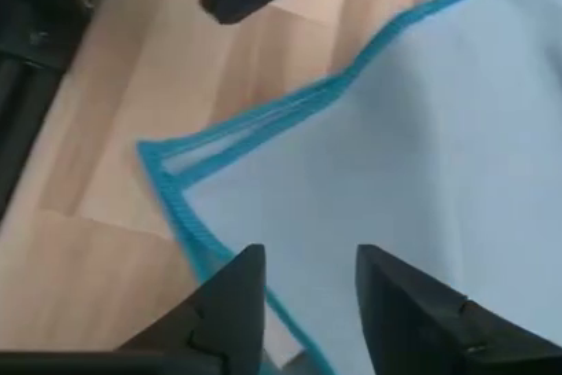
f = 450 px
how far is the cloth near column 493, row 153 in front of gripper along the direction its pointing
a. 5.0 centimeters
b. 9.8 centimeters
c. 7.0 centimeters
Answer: b
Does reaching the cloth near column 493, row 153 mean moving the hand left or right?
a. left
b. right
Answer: b
